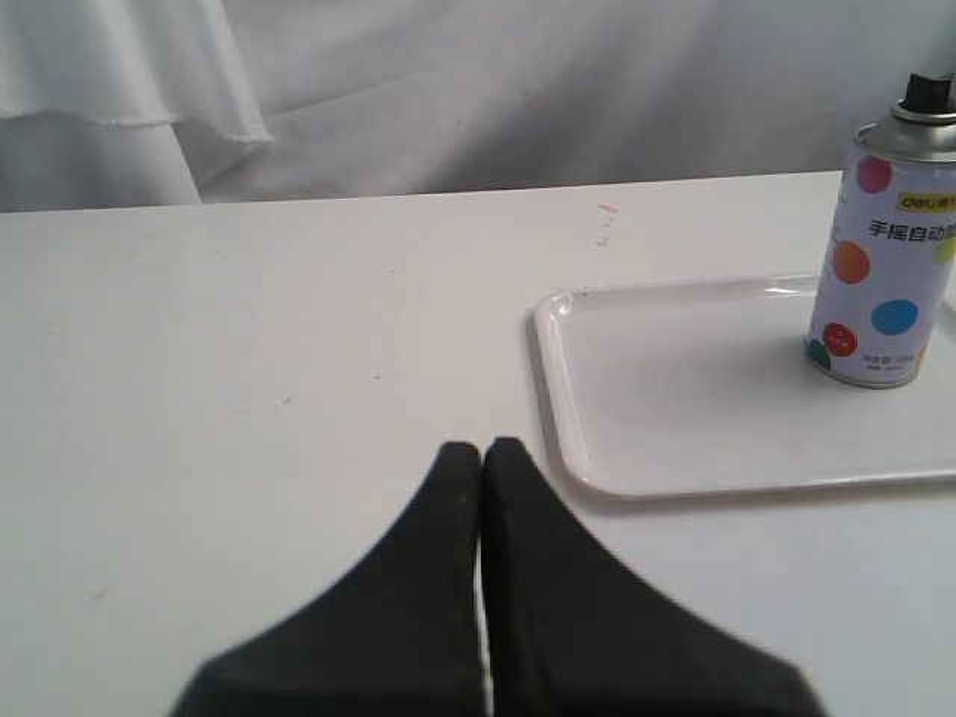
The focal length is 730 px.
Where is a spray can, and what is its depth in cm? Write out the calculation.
Location: (885, 253)
Edge pixels: (861, 385), (930, 78)
Size in the image = sqrt((930 - 861)^2 + (385 - 78)^2) = 315 px
Real size: about 16.5 cm
Depth = focal length * real size / size in the image = 730 * 16.5 / 315 = 38.2 cm
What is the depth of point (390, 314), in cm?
52.0
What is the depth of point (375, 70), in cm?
78.3
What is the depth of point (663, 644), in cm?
6.2
